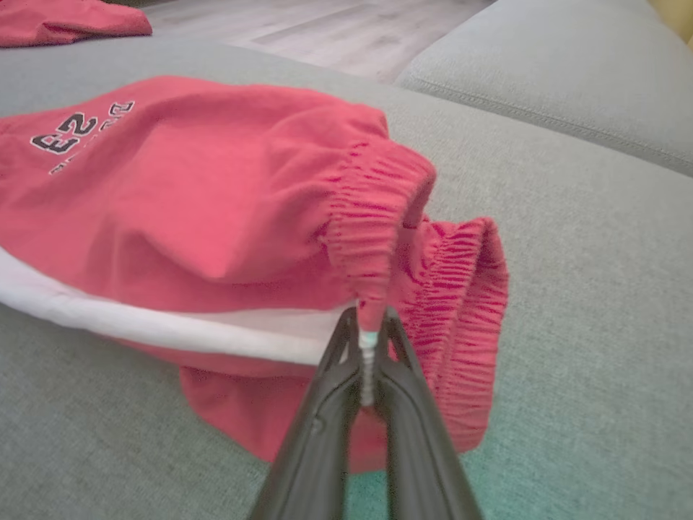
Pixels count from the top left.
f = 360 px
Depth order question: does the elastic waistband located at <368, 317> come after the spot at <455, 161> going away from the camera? no
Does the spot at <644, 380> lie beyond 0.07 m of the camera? yes
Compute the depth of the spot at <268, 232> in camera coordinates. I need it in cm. That's 10.2 cm.
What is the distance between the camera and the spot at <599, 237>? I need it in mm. 202 mm, roughly.
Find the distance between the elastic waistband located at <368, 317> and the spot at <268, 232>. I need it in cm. Close to 3.8 cm.
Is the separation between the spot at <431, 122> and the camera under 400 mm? yes
